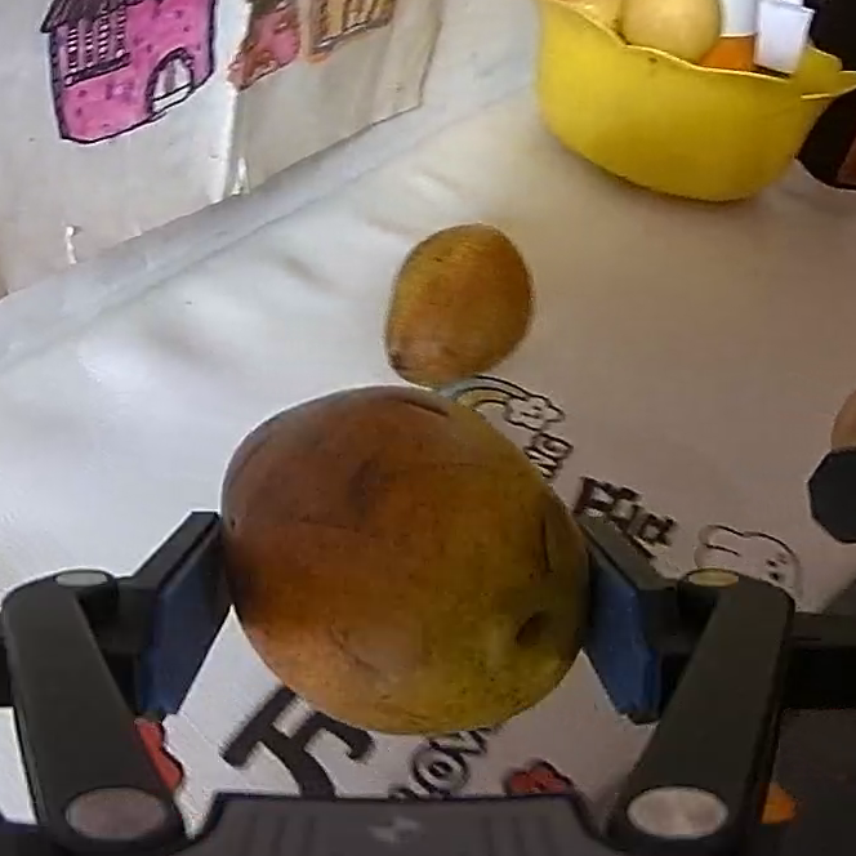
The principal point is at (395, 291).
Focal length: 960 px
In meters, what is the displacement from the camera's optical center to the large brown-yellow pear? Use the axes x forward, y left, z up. (0.116, -0.001, -0.031)
